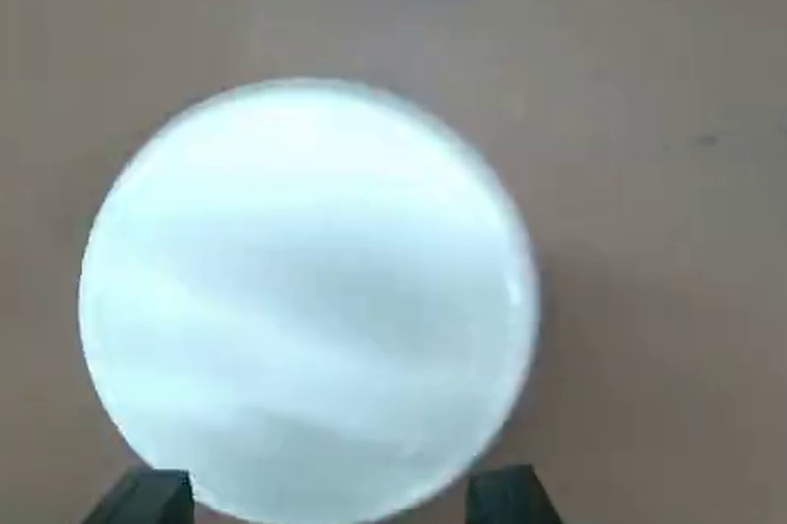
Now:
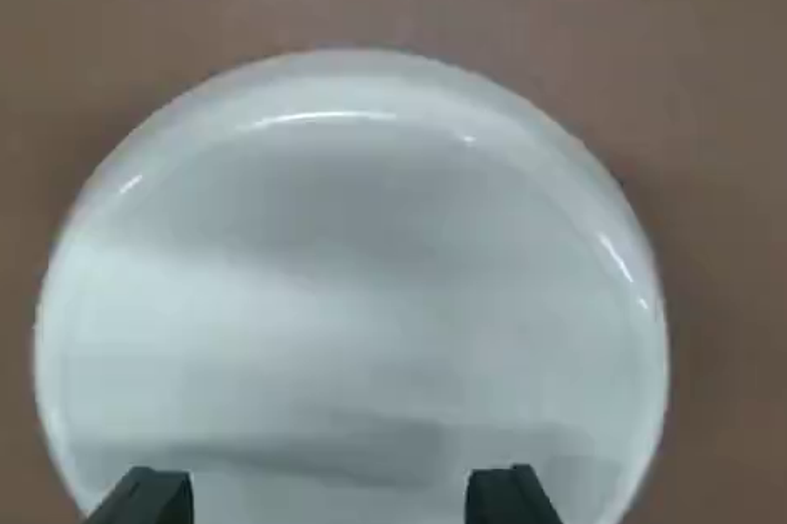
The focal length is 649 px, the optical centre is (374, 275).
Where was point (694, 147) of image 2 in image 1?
[560, 170]
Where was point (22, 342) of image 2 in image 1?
[69, 273]
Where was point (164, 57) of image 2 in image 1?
[198, 77]
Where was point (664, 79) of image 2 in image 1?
[539, 121]
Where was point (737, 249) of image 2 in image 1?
[591, 247]
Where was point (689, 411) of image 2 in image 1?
[556, 369]
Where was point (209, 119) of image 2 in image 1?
[224, 116]
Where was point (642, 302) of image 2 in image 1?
[508, 268]
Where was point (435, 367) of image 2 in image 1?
[361, 303]
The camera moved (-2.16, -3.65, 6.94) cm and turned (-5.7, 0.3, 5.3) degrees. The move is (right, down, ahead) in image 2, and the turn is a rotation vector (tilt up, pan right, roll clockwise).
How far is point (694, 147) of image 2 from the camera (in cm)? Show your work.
Same point in image 1: (560, 170)
Lens distortion: small
Corrected for the turn = (560, 170) rotated by (5.7, -0.3, -5.3) degrees = (547, 86)
Parallax in x = 547 - 694 = -147 px
Pixels from centre = 547 - 374 = 173 px
Depth = (focal length × move right - pixels from centre × move ahead) / parallax = (649 × (-2.16) - 173 × 6.94) / (-147) = (-1401.84 - 1200.62) / (-147) = -2602.46 / (-147) = 17.7 cm
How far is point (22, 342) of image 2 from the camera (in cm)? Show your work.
Same point in image 1: (69, 273)
Lens distortion: small
Corrected for the turn = (69, 273) rotated by (5.7, -0.3, -5.3) degrees = (62, 237)
Parallax in y = 237 - 342 = -105 px
Pixels from centre = 237 - 275 = -38 px
Depth = (focal length × move down - pixels from centre × move ahead) / parallax = (649 × (-3.65) - (-38) × 6.94) / (-105) = (-2368.85 - (-263.72)) / (-105) = -2105.13 / (-105) = 20.0 cm
